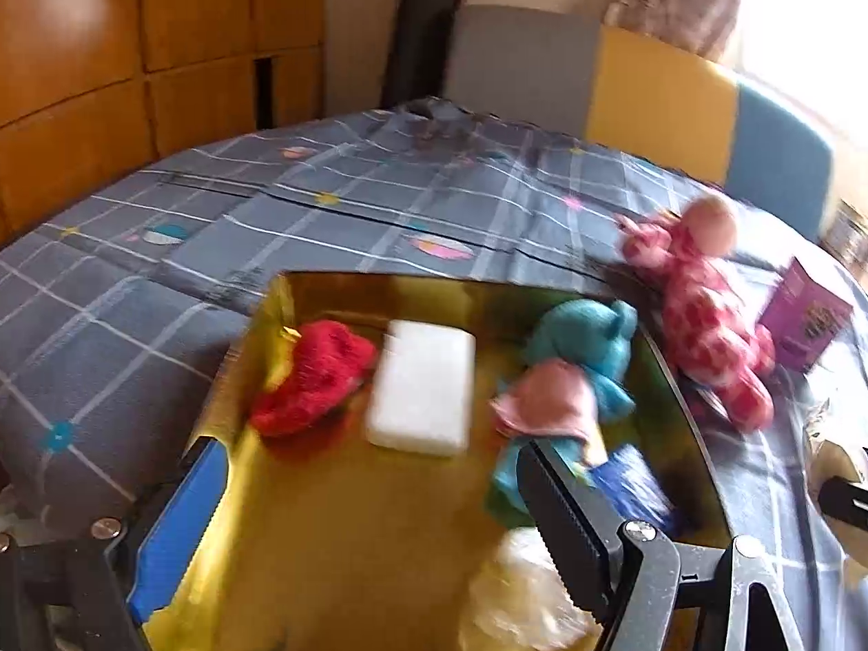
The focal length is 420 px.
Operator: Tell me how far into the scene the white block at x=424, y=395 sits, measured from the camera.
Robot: Estimated at 250 mm.
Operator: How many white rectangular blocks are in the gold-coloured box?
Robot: Just one.
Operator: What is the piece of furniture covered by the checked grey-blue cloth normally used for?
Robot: It looks like a bed, which is normally used for sleeping or resting.
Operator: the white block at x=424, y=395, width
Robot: I'd estimate 62 mm.
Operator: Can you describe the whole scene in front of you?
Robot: My gripper is over an open, gold-coloured box holding a red fuzzy item, a white block, a teal soft toy and some plastic-wrapped items. The box sits on a checked grey-blue cloth, with a pink patterned soft toy and a purple box to its right. Behind are wooden panels and a padded headboard in grey, yellow and blue.
